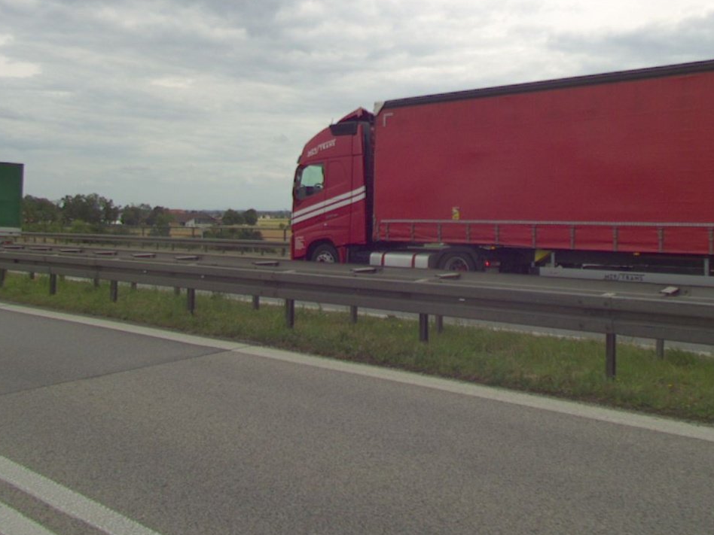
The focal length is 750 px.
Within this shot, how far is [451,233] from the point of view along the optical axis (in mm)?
16586

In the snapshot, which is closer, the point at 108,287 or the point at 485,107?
the point at 108,287

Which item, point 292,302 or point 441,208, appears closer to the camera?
point 292,302

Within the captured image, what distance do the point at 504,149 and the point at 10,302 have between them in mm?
8946

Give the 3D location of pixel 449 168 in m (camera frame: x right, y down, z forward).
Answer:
(1.88, -1.95, 15.07)

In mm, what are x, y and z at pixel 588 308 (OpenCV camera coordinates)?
(1891, 316, 6140)

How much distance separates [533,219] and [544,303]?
25.4 ft

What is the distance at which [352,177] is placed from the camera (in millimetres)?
16754

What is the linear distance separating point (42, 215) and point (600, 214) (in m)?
17.5

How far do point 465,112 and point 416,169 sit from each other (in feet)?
5.47

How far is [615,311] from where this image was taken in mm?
5955

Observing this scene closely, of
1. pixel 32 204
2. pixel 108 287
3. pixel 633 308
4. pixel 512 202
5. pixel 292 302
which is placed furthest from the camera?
pixel 32 204

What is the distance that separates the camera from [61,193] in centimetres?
2381

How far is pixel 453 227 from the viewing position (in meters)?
16.8

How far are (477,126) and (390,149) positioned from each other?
229 cm

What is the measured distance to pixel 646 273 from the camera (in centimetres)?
762

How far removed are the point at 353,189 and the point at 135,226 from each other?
26.6 m

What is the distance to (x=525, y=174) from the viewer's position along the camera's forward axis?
13928 millimetres

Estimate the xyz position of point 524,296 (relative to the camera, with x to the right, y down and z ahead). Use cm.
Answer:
(146, 24, 657)

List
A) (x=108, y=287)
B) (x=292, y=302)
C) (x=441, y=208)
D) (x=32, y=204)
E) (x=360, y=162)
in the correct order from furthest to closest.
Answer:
(x=32, y=204)
(x=360, y=162)
(x=441, y=208)
(x=108, y=287)
(x=292, y=302)

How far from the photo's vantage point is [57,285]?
1468cm

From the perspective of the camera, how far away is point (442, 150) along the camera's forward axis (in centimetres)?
1516

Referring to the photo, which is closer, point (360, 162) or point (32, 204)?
point (360, 162)
